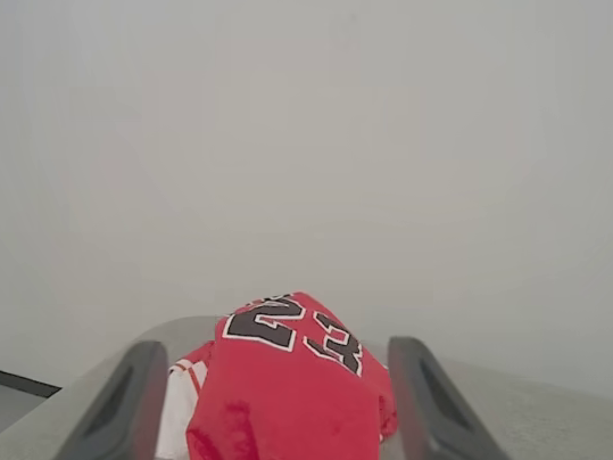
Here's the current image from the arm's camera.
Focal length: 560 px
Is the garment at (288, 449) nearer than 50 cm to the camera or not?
yes

